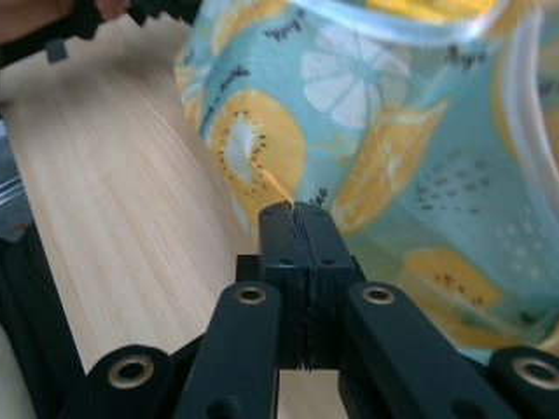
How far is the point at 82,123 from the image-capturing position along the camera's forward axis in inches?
12.39

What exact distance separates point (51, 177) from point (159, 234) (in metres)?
0.12

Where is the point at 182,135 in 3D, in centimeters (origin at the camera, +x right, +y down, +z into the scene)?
(-7.6, -5.8, 29.1)

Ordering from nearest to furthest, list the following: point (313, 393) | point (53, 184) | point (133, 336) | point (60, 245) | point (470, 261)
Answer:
point (470, 261)
point (313, 393)
point (133, 336)
point (60, 245)
point (53, 184)

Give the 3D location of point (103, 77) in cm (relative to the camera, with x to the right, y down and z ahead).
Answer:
(-16.9, -12.7, 35.4)

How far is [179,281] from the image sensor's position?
0.699 ft

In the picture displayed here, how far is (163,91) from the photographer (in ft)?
1.08

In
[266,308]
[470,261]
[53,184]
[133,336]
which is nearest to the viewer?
[266,308]

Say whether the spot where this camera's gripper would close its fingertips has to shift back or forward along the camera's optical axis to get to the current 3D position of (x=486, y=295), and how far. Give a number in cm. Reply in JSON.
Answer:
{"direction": "forward", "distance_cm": 2.3}

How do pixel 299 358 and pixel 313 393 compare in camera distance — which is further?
pixel 313 393

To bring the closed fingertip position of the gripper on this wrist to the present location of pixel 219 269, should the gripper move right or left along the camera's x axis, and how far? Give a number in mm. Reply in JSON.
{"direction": "left", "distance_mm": 37}

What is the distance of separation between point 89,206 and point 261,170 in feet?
0.54

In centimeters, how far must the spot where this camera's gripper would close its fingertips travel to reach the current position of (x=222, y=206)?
13.7

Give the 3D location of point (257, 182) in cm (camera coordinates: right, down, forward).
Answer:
(-0.9, -1.1, 15.1)

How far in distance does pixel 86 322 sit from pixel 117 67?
262 mm

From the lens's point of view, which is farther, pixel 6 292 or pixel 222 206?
pixel 6 292

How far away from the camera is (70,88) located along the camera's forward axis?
0.35 m

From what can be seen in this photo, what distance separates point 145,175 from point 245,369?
0.24 meters

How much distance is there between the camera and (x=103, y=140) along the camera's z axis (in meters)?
0.30

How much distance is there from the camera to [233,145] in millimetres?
160

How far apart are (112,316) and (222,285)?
63 millimetres

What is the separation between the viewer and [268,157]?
0.15 metres

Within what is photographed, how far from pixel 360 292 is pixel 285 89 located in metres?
0.11

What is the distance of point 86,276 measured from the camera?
22.1 centimetres

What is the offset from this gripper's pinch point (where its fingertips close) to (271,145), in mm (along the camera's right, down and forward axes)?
(-6, -32, 42)

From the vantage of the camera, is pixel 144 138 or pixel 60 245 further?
pixel 144 138

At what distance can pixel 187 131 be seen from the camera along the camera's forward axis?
293mm
